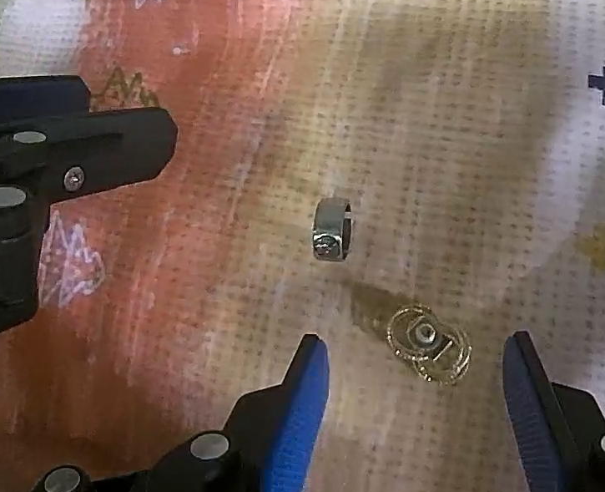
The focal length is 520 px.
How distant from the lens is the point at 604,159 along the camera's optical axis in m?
0.138

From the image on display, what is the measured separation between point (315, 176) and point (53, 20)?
0.570ft

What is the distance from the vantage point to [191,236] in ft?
0.586

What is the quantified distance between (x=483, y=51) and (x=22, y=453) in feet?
0.773

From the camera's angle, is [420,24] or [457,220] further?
[420,24]

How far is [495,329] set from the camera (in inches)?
5.45

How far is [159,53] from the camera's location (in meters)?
0.204

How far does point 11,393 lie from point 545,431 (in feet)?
0.646

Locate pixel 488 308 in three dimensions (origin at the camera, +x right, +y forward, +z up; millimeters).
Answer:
(53, 141, -18)

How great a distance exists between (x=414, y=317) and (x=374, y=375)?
0.021m

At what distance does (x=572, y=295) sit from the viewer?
0.434ft

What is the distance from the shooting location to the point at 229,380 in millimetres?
161

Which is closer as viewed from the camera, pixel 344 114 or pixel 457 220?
pixel 457 220

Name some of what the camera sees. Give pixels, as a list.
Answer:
- gold ring [430, 346]
- silver ring [334, 229]

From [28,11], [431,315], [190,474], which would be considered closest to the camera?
[190,474]

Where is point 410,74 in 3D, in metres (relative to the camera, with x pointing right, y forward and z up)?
(0.036, 0.167, 0.059)

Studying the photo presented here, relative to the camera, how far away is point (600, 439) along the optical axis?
0.070m

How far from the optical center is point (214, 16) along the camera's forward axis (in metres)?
0.199
